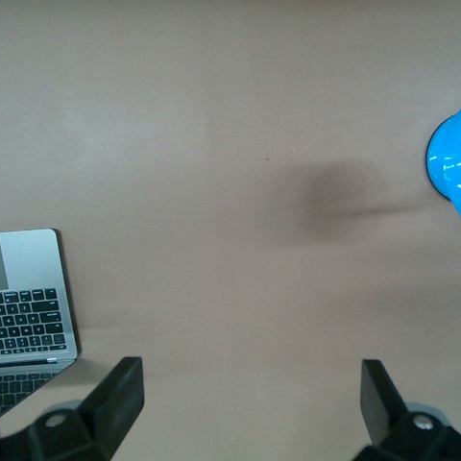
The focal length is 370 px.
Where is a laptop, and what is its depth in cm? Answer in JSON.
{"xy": [24, 343], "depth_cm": 58.1}
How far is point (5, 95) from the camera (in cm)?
53.6
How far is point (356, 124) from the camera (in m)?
0.557
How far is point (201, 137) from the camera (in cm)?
55.3
